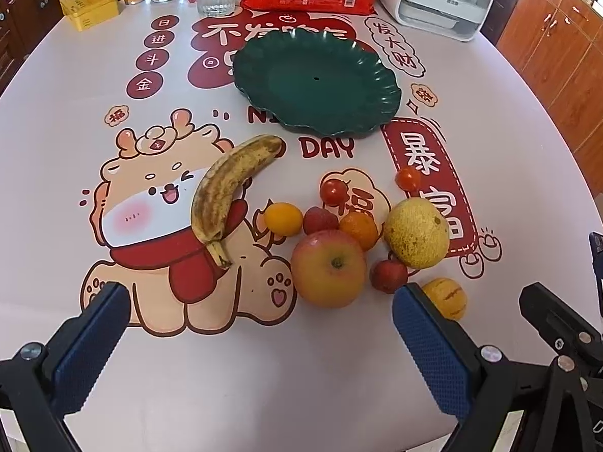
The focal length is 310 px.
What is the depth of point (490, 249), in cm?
30.2
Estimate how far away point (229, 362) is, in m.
0.239
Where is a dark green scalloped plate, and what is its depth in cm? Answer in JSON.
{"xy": [319, 84], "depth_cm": 41.5}
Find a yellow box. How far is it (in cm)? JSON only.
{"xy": [89, 6], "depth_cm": 48.5}
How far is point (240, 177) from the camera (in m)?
0.304
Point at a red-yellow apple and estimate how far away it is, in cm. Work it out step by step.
Location: (329, 267)
Opposite edges: (329, 229), (329, 308)
Span in the image = 308 - 229 = 79 px
Real span: about 6.3 cm
Depth = focal length * real span / span in the image = 310 * 6.3 / 79 = 24.7 cm
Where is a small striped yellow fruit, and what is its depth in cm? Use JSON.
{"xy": [446, 298], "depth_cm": 22.2}
